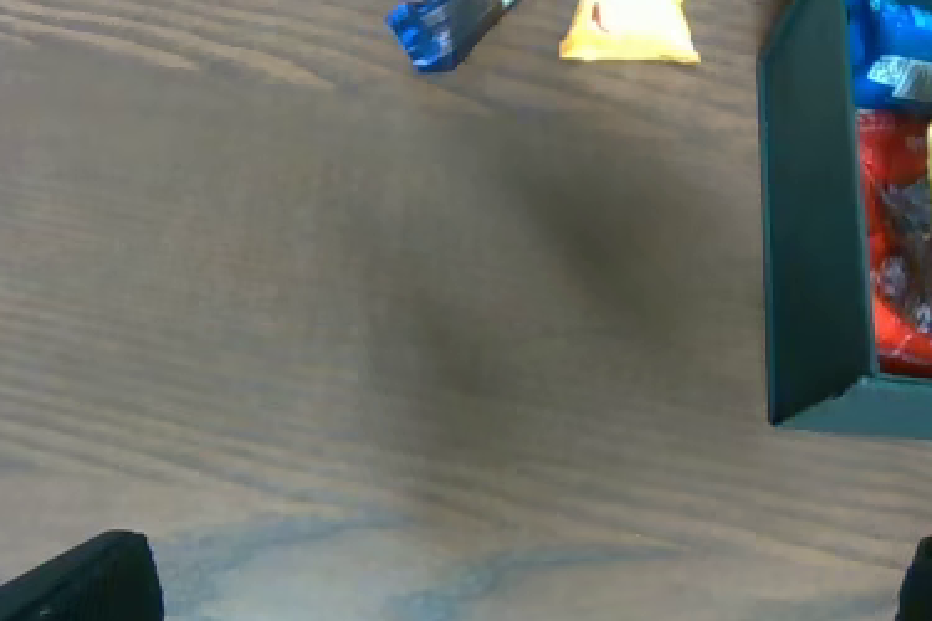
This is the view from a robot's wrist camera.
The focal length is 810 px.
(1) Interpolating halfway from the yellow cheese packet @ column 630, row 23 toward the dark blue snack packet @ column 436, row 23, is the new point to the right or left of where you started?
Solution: Left
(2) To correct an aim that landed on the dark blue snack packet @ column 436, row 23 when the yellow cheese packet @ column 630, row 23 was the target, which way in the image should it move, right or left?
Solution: Right
